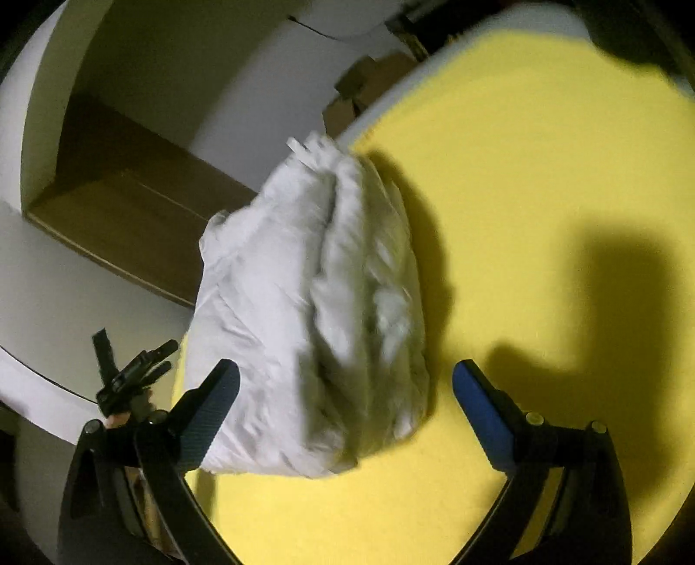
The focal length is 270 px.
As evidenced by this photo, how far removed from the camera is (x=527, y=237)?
0.140 m

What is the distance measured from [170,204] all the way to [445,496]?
1.569 metres

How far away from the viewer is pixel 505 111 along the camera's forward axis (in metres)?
0.184

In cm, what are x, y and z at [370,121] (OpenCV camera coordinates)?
(4.6, -29.3, 40.5)

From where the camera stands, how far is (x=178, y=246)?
1113 mm

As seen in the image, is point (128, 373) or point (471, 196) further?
point (128, 373)

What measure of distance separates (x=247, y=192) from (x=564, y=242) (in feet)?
6.365

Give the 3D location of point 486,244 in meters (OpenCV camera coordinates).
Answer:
(0.097, -0.029, 0.162)

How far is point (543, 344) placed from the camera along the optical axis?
112mm

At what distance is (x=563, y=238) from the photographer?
12.0 centimetres

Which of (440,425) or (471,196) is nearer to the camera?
(440,425)

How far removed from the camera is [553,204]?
0.130m

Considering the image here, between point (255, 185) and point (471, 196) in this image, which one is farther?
point (255, 185)

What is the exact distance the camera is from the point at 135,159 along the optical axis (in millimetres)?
1077

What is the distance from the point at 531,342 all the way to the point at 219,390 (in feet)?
0.506

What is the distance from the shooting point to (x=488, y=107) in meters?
0.203

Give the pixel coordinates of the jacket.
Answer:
(313, 313)
